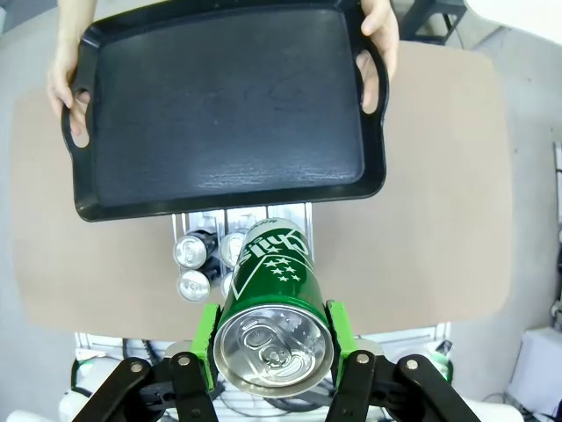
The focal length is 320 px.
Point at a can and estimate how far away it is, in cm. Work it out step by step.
Position in the image: (196, 246)
Opposite edges: (180, 237), (206, 257)
Size in the image = √((206 − 180)² + (257 − 237)²) = 33 px
Real size ≈ 5.0 cm
Depth = focal length × real size ÷ size in the image = 320 × 5.0 ÷ 33 = 48.5 cm
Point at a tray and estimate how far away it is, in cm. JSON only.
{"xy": [225, 105], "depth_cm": 37.0}
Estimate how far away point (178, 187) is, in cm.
37.6
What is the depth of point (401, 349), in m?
0.748
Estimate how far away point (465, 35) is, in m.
1.456
